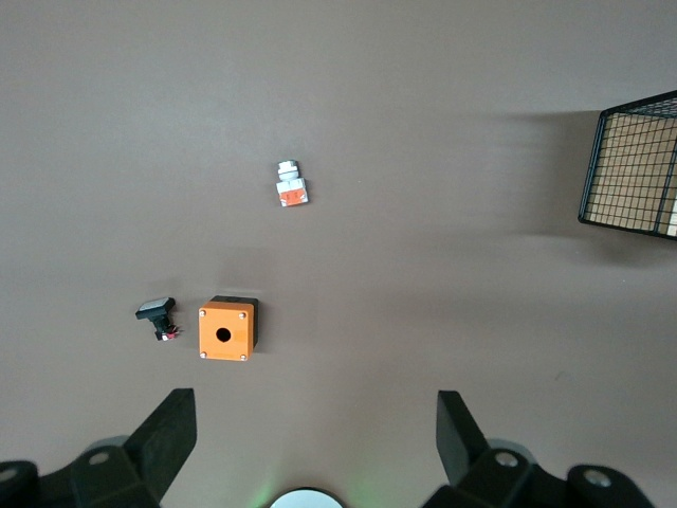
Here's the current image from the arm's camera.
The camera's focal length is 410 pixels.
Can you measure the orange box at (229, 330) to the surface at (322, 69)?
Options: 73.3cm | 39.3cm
39.3cm
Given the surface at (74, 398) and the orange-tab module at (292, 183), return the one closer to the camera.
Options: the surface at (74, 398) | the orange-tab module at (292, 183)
the orange-tab module at (292, 183)
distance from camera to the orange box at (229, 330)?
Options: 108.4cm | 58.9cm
58.9cm
